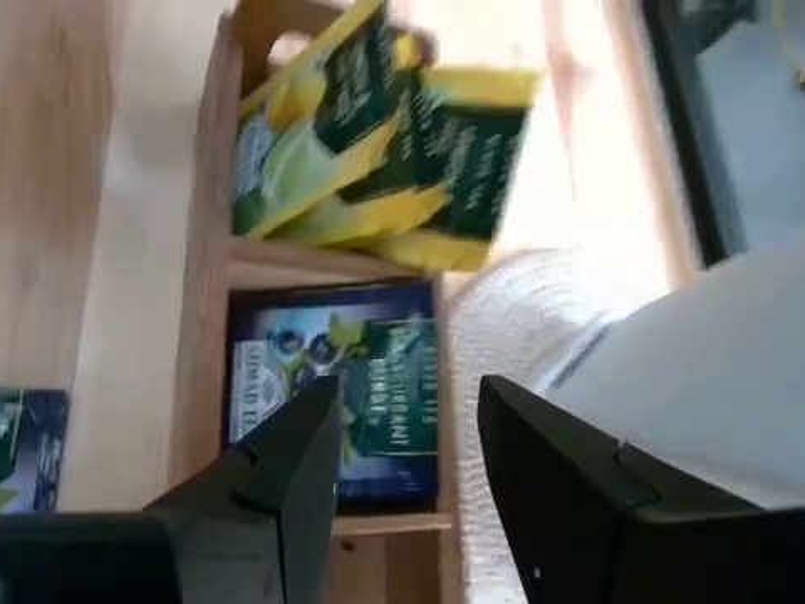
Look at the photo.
### How much higher or lower than the tool line is the wooden tray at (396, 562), as seen by the wrist camera?
9.0 centimetres down

### L/R offset to the wooden tray from the tips?
0.1 centimetres to the left

### How much further along its pointing direction must the tool tip go to reach the level of the wooden tray?
4.4 centimetres

